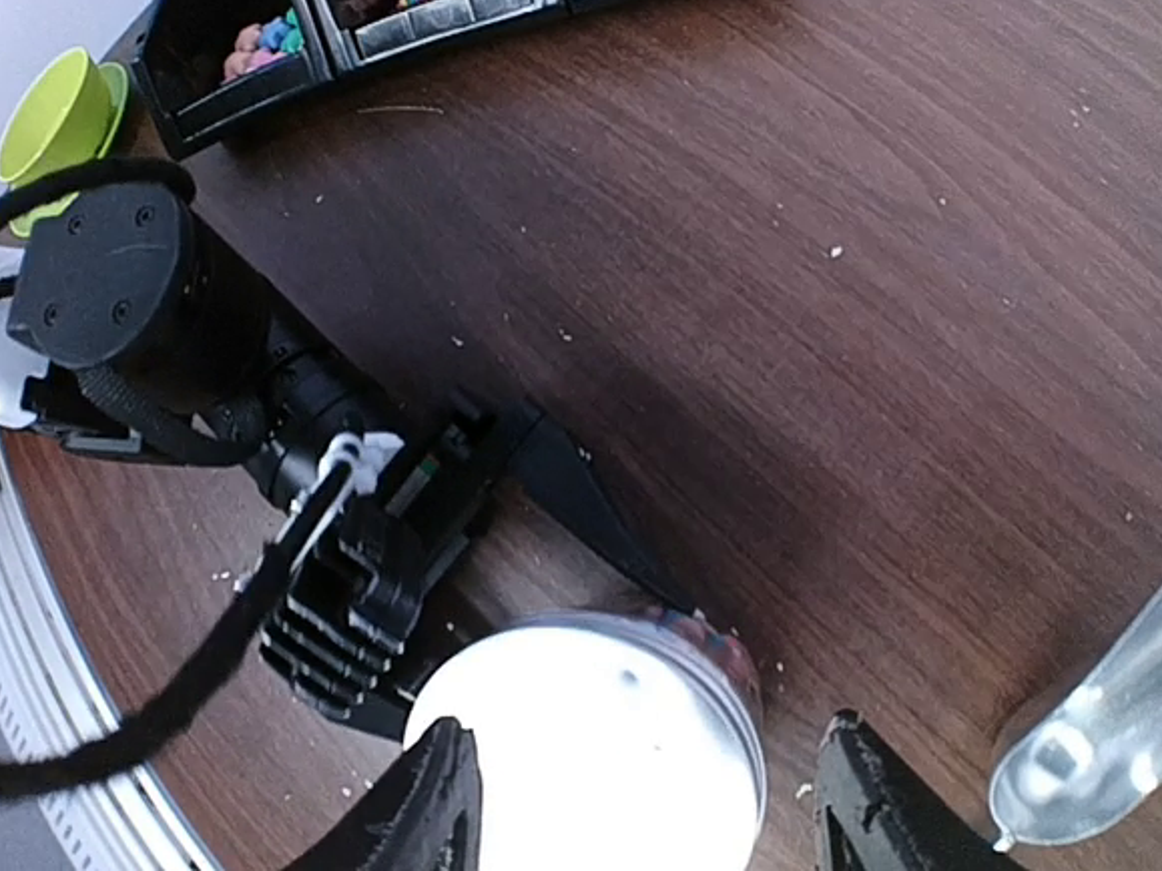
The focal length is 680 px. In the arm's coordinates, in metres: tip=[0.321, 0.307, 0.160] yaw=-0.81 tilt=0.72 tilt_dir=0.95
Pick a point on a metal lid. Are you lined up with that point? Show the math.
Metal lid: pixel (617, 761)
Going straight down, the gripper lands at: (676, 707)
Gap right in the image ≈ -0.012 m
Gap up in the image ≈ -0.013 m
Image right, in the arm's axes = (cos(yaw), sin(yaw)) = (cos(-0.81), sin(-0.81)) = (0.689, -0.724)
Image up, in the arm's axes = (-sin(yaw), cos(yaw)) = (0.724, 0.689)
Move = gap right × image right + gap up × image up = -0.012 × (0.689, -0.724) + (-0.013) × (0.724, 0.689) = (-0.018, 0.000) m
Goal = tip + move = (0.321, 0.307) + (-0.018, 0.000) = (0.303, 0.307) m
Length of the move = √((-0.018)² + 0.000²) = 0.018 m
Lined up (within 0.02 m)? 0.018 < 0.02, so yes
